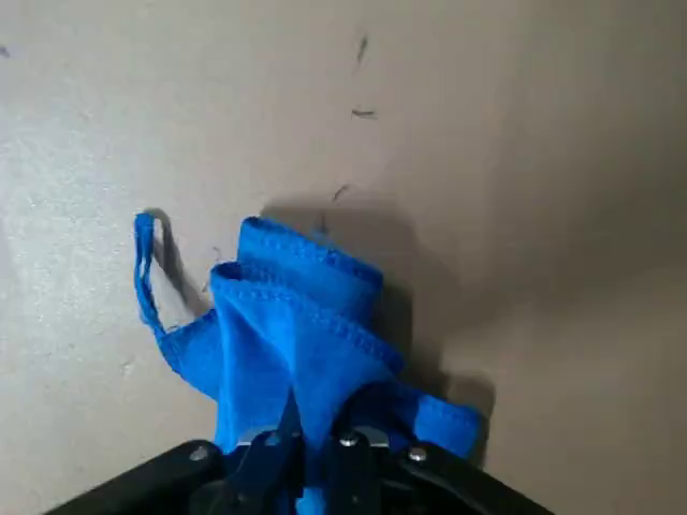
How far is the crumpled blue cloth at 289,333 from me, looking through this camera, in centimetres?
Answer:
13.2 cm
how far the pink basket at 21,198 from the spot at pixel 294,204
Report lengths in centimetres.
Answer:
I don't see any pink basket in this image.
